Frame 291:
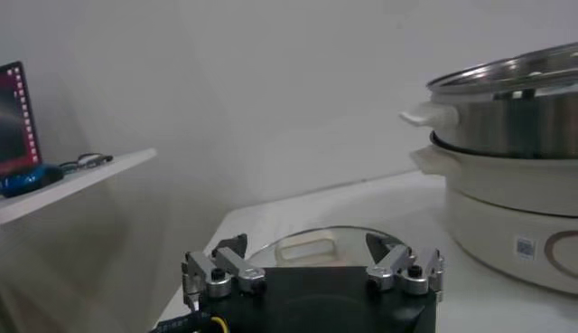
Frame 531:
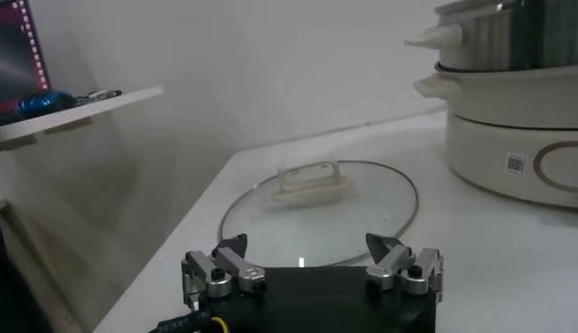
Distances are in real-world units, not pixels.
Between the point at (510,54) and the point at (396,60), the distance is 0.422 m.
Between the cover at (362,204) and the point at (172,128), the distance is 0.594 m.
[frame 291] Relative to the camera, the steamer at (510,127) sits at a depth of 0.268 m.
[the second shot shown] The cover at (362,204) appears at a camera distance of 0.408 m.
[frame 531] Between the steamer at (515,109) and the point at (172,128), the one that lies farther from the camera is the point at (172,128).
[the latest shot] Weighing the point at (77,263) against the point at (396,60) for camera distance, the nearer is the point at (396,60).
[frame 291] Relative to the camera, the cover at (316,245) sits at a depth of 0.403 m.
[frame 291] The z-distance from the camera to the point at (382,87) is 0.665 m.
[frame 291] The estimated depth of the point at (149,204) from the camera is 0.802 m.
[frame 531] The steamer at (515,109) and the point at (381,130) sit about 0.385 m from each other.
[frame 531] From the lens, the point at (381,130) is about 0.676 m away.
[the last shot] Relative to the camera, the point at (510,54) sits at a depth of 0.274 m.
